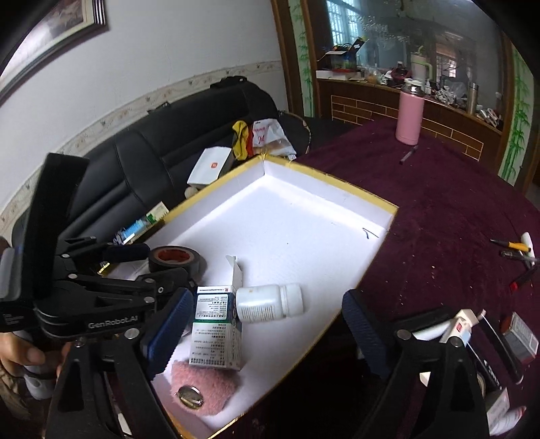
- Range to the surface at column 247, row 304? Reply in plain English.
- Relative to the camera, the surface at column 247, row 304 sits at a depth of 16.6 centimeters.
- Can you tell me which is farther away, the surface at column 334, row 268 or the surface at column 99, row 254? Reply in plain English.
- Of the surface at column 334, row 268 and the surface at column 99, row 254, the more distant from the viewpoint is the surface at column 334, row 268.
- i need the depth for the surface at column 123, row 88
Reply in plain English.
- The distance from the camera to the surface at column 123, row 88 is 73.2 centimeters.
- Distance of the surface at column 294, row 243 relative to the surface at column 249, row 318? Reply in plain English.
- Between the surface at column 249, row 318 and the surface at column 294, row 243, the distance is 11.3 centimeters.
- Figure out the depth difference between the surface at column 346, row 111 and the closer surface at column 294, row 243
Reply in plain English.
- Along the optical axis, the surface at column 346, row 111 is offset behind the surface at column 294, row 243 by 82.5 centimeters.
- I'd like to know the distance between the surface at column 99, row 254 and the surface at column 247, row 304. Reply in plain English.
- Measured point to point, the surface at column 99, row 254 and the surface at column 247, row 304 are 15.4 centimeters apart.
